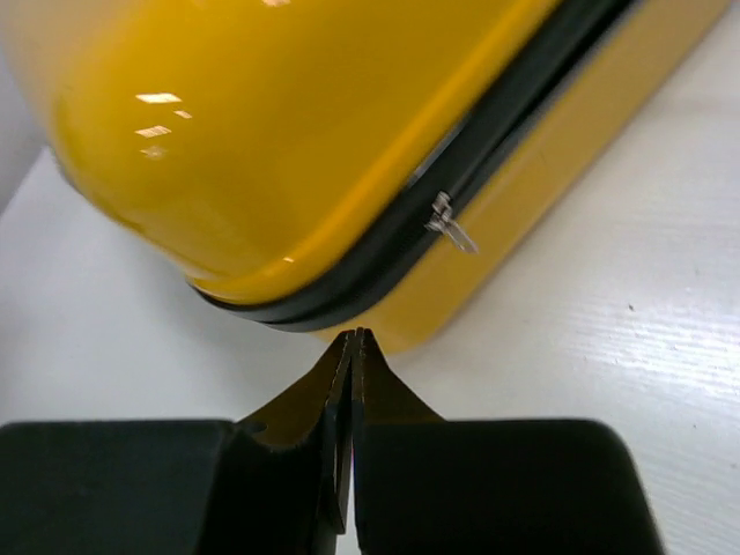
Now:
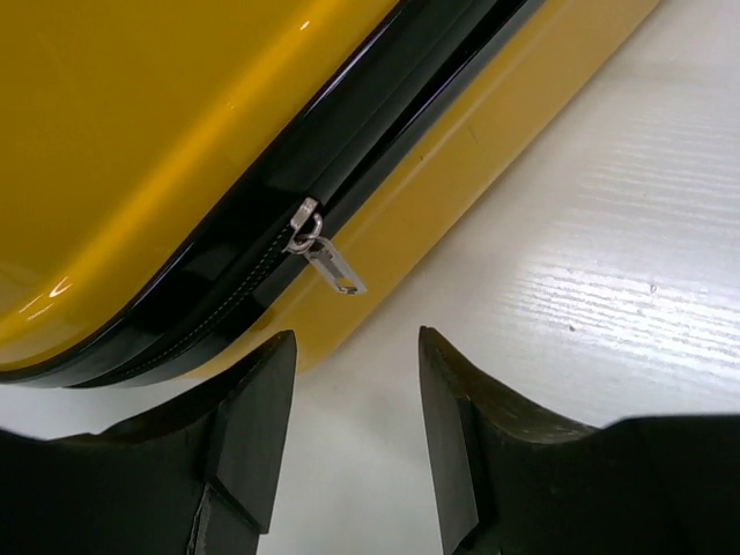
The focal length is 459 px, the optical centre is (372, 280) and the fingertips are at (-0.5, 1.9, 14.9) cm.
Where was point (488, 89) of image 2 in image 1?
[558, 122]
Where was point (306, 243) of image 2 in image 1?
[439, 222]
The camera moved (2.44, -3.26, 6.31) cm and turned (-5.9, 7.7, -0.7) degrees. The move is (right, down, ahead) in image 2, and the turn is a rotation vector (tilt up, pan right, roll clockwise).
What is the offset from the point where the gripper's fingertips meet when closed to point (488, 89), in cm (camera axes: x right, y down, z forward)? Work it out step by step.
In image 1: (558, 122)
Lens distortion: too large to triangulate
Depth by eye ≈ 17.0 cm
Right of the camera = (x - centre x) × depth / focal length = (488 - 372) × 17.0 / 459 = 4.3 cm
Down from the camera = (y - centre y) × depth / focal length = (89 - 280) × 17.0 / 459 = -7.1 cm
Offset = (right, down, depth) - fingertips = (4.3, -7.1, 17.0) - (-0.5, 1.9, 14.9) = (4.8, -9.0, 2.1) cm
Between the fingers? no
